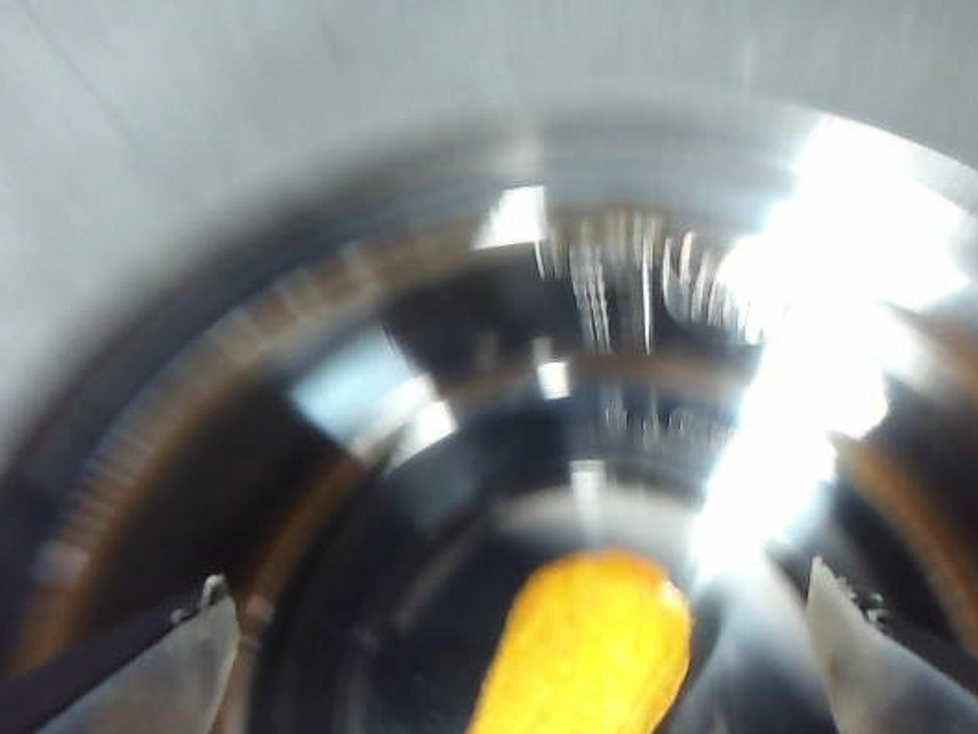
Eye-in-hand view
Counting only the direction the gripper points, the corn at x=585, y=673 is ahead of the jaw tips by 1.2 inches.
Measured left/right from the fingertips, the corn at x=585, y=673 sits 0.5 inches to the right.
For the fingers to point right at the corn at x=585, y=673, the wrist-cam view says move down.
